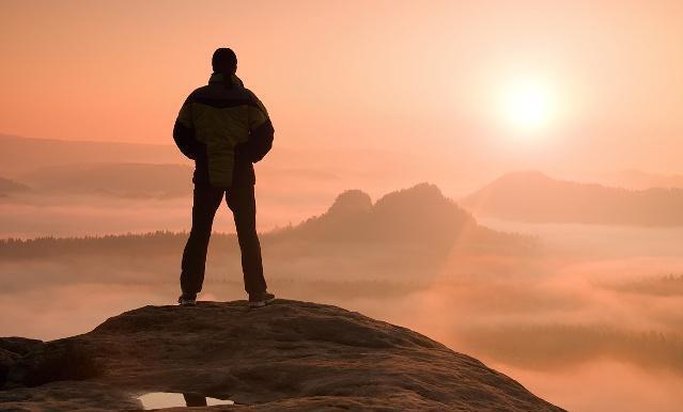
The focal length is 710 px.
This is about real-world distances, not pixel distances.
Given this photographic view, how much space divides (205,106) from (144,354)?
12.4 feet

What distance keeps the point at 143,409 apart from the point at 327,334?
3419mm

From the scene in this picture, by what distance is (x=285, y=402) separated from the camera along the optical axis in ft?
20.2

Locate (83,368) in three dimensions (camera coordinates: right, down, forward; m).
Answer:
(-2.95, 1.87, 8.16)

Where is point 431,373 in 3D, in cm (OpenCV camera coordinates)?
(98, 182, 777)

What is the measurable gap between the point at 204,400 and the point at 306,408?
5.36 feet

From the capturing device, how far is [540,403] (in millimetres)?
8633

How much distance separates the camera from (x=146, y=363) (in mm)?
8422

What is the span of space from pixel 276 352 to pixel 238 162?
332 cm

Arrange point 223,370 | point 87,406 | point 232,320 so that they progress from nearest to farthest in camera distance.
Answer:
point 87,406 < point 223,370 < point 232,320

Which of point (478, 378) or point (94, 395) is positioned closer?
point (94, 395)

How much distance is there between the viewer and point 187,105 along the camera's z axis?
34.9ft

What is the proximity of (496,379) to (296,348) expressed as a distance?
2.52 meters

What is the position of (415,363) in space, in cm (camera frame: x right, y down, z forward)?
(85, 182, 824)

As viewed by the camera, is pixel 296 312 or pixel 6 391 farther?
pixel 296 312

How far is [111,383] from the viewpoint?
296 inches

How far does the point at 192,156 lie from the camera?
10.8 meters

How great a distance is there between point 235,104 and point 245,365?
167 inches

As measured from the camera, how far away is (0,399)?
23.0 feet

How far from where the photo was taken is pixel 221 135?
34.7 ft

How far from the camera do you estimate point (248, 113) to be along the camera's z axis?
10.6 metres

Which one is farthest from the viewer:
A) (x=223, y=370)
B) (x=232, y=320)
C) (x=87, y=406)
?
(x=232, y=320)

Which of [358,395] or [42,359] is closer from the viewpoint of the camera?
[358,395]
